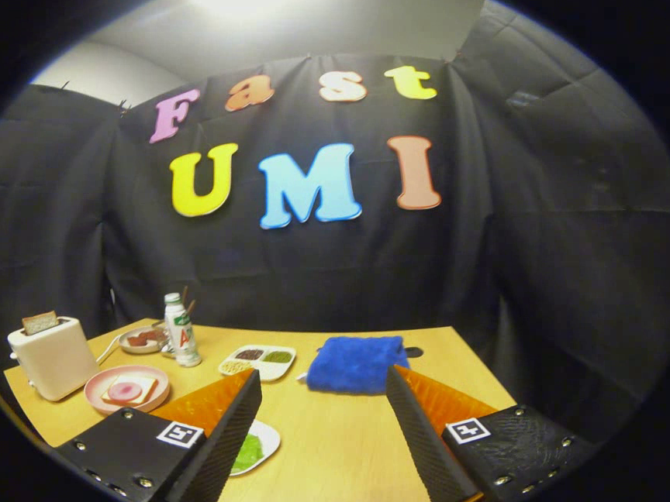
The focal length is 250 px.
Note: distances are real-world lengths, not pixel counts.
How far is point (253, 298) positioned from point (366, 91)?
0.726 meters

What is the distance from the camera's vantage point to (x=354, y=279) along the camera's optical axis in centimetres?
61.4

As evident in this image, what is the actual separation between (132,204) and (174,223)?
251mm

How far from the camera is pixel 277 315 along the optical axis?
2.071ft

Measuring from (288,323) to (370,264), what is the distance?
0.909ft

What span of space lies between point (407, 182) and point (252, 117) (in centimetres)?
48.9

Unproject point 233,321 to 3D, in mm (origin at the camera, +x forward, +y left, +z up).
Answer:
(640, 286, -225)

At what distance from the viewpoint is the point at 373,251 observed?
0.608 m

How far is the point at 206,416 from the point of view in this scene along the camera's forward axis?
6.1cm

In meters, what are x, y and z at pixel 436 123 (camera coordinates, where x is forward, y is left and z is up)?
(0.536, -0.271, 0.391)

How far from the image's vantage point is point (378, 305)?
1.998ft

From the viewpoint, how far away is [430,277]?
59.4 centimetres

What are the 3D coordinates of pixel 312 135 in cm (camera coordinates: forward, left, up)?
(60.2, 5.6, 35.5)

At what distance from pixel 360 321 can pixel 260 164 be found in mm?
547

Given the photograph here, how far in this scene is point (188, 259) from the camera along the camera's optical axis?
25.69 inches

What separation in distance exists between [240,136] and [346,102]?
12.74 inches

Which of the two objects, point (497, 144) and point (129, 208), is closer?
point (497, 144)

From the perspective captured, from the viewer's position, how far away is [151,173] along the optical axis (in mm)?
659

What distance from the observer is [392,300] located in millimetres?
607
